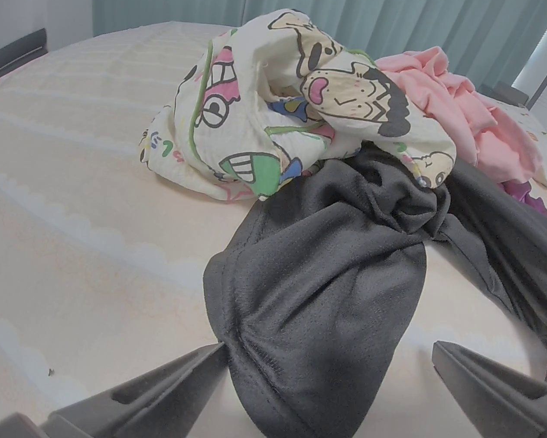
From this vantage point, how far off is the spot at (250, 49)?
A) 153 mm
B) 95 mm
B) 95 mm
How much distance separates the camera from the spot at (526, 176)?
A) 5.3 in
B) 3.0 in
A) 5.3 in
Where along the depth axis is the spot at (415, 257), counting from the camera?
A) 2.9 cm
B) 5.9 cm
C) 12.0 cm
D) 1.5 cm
C) 12.0 cm
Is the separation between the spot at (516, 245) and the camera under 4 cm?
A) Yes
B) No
B) No
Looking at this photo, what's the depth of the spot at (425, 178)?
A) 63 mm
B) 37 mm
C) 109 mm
C) 109 mm
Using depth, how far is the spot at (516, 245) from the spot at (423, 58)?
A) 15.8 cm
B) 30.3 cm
A) 15.8 cm
